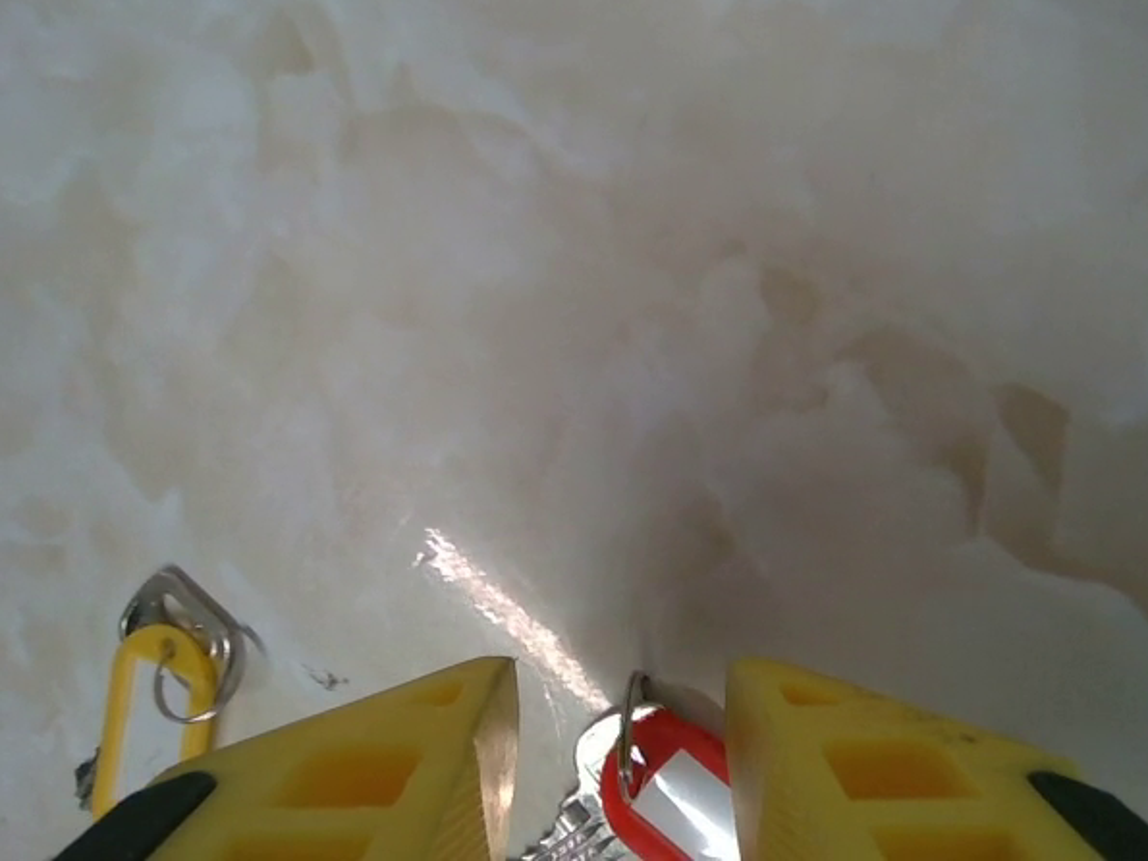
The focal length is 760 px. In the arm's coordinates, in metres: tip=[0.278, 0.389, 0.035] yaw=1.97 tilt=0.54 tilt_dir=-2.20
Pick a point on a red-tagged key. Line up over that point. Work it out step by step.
Red-tagged key: at (666, 784)
Where the gripper would land: (667, 637)
Error right in the image ≈ 0.000 m
Error up in the image ≈ -0.023 m
Image right, in the arm's axes = (cos(yaw), sin(yaw)) = (cos(1.97), sin(1.97)) = (-0.389, 0.921)
Image up, in the arm's axes = (-sin(yaw), cos(yaw)) = (-0.921, -0.389)
Move = error right × image right + error up × image up = 0.000 × (-0.389, 0.921) + (-0.023) × (-0.921, -0.389) = (0.021, 0.009) m
Target = tip + move = (0.278, 0.389) + (0.021, 0.009) = (0.299, 0.398) m
Distance to move = √(0.021² + 0.009²) = 0.023 m
Lined up to begin with (within 0.02 m)? 0.023 ≥ 0.02, so no
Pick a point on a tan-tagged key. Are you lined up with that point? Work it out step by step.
Tan-tagged key: at (170, 678)
Where the gripper would land: (667, 637)
Error right in the image ≈ -0.091 m
Error up in the image ≈ -0.014 m
Image right, in the arm's axes = (cos(yaw), sin(yaw)) = (cos(1.97), sin(1.97)) = (-0.389, 0.921)
Image up, in the arm's axes = (-sin(yaw), cos(yaw)) = (-0.921, -0.389)
Move = error right × image right + error up × image up = -0.091 × (-0.389, 0.921) + (-0.014) × (-0.921, -0.389) = (0.048, -0.078) m
Target = tip + move = (0.278, 0.389) + (0.048, -0.078) = (0.326, 0.311) m
Distance to move = √(0.048² + (-0.078)²) = 0.092 m
Lined up (within 0.02 m)? 0.092 ≥ 0.02, so no
